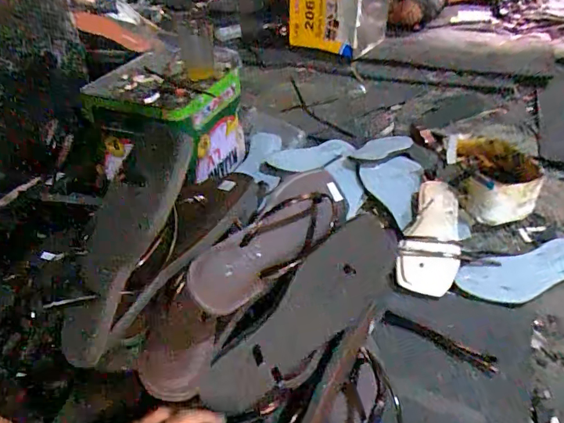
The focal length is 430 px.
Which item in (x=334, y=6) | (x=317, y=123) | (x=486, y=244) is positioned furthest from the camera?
(x=334, y=6)

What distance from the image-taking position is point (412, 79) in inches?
49.12

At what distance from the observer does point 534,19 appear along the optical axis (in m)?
1.576

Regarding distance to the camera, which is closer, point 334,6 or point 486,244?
point 486,244

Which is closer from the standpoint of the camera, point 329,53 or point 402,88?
point 402,88

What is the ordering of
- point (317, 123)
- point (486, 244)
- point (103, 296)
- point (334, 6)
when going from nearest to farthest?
1. point (103, 296)
2. point (486, 244)
3. point (317, 123)
4. point (334, 6)

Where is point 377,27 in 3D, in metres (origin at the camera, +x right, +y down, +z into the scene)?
(0.350, -0.679, 1.639)

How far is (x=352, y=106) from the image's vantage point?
4.155ft

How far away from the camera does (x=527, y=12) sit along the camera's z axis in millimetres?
1606

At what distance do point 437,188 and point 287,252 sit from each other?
48.5 centimetres

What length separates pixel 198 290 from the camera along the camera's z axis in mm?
416

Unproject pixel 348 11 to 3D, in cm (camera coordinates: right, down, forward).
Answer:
(19.8, -60.0, 132.7)

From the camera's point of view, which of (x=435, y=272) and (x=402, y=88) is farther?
(x=402, y=88)

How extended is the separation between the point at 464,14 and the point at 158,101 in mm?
1585

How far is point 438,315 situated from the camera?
669 millimetres

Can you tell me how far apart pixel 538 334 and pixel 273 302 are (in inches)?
16.96

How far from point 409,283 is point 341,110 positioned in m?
0.700

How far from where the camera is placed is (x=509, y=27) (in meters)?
1.581

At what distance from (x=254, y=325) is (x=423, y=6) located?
153.4 cm

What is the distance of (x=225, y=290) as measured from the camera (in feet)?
1.397

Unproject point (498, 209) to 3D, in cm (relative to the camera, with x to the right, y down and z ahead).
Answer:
(38.7, -0.4, 81.8)

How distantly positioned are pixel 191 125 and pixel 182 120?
29 millimetres

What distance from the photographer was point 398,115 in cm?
126.3
